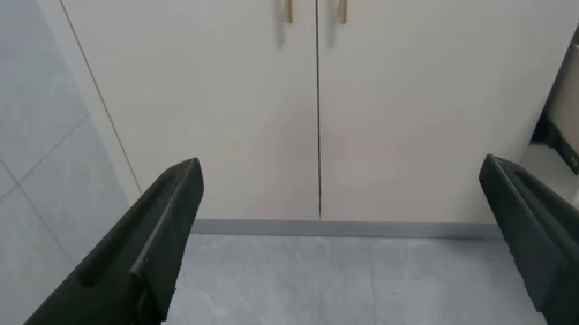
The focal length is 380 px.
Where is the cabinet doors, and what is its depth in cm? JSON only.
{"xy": [410, 90], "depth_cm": 67.2}
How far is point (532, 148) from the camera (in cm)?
75.2
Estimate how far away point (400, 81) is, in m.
0.661
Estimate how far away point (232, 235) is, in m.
1.027
